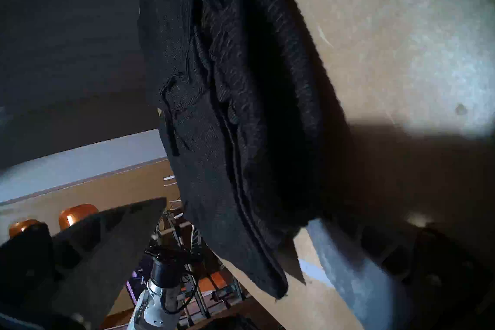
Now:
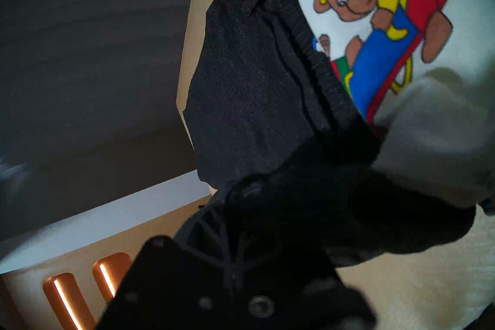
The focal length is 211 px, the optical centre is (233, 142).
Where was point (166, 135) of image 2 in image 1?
[144, 92]
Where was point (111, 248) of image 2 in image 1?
[78, 199]
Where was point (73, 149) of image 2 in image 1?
[48, 96]
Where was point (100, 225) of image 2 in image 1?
[65, 170]
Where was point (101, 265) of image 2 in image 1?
[69, 215]
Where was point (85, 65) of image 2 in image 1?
[64, 4]
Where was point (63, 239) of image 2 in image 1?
[28, 179]
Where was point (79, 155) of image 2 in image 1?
[55, 103]
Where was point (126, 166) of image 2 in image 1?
[101, 120]
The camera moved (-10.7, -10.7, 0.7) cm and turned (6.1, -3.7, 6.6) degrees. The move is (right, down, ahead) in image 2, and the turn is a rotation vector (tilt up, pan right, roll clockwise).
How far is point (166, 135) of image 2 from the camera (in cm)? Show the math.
Same point in image 1: (144, 92)
Lens distortion: small
Without the rotation = (144, 92) rotated by (-6.1, 3.7, -6.6) degrees = (157, 125)
Disparity in y = 125 - 135 = -10 px
Pixels from centre = 125 - 142 = -17 px
Depth = (focal length × move down - pixels from centre × move ahead) / disparity = (211 × (-10.7) - (-17) × 0.7) / (-10) = (-2257.7 - (-11.9)) / (-10) = -2245.8 / (-10) = 224.6 cm
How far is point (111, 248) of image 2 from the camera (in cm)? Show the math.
Same point in image 1: (78, 199)
Lens distortion: too large to triangulate
Depth ≈ 175.3 cm
